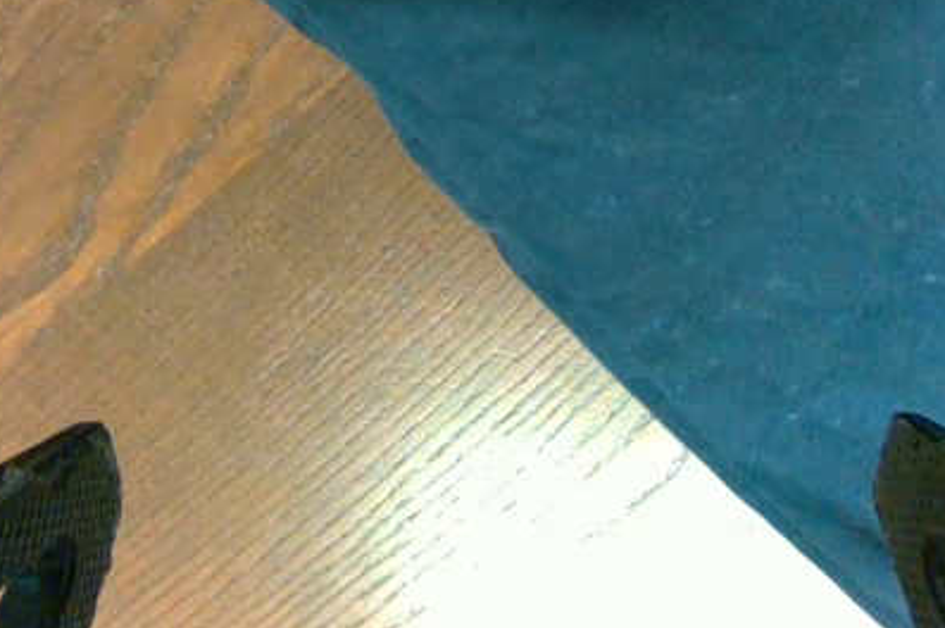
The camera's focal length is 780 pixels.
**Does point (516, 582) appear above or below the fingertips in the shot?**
Below.

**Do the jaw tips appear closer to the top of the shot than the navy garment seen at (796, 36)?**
No.

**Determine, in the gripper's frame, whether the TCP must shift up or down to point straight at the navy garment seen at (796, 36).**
Up.

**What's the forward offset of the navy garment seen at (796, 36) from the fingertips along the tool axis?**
15.0 centimeters.

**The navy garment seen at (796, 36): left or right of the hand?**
Right.

